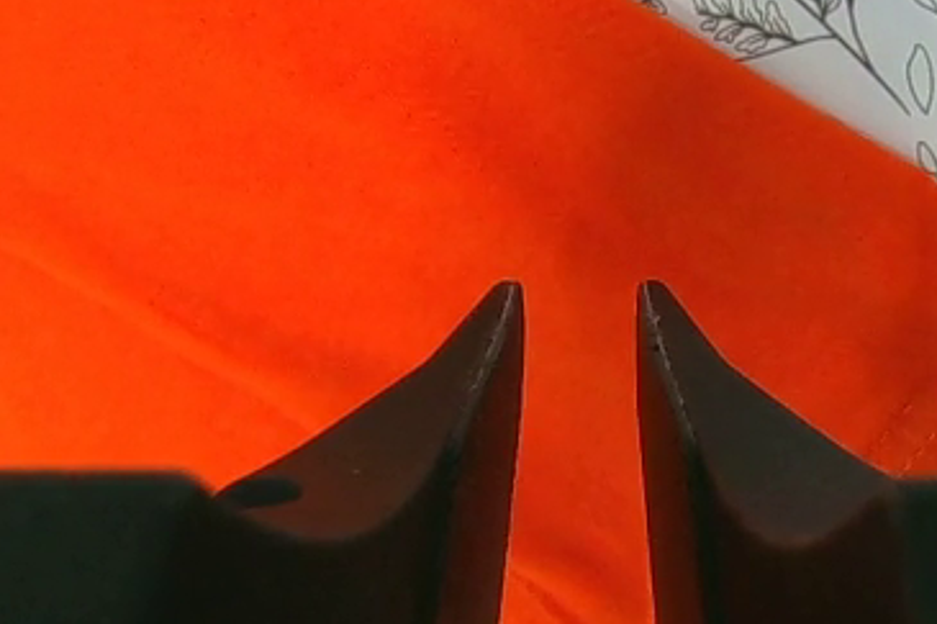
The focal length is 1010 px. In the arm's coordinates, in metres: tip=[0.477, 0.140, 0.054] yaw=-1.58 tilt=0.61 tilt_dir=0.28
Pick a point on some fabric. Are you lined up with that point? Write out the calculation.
Fabric: at (170, 109)
Where the gripper would land if lowered vertically: (616, 226)
Gap right in the picture ≈ -0.085 m
Gap up in the picture ≈ 0.018 m
Picture right, in the arm's axes = (cos(yaw), sin(yaw)) = (cos(-1.58), sin(-1.58)) = (-0.009, -1.000)
Picture up, in the arm's axes = (-sin(yaw), cos(yaw)) = (1.000, -0.009)
Move = gap right * picture right + gap up * picture up = -0.085 * (-0.009, -1.000) + 0.018 * (1.000, -0.009) = (0.019, 0.085) m
Goal = tip + move = (0.477, 0.140) + (0.019, 0.085) = (0.496, 0.225) m
Length of the move = sqrt(0.019^2 + 0.085^2) = 0.087 m
Lined up (within 0.02 m)? 0.087 >= 0.02, so no
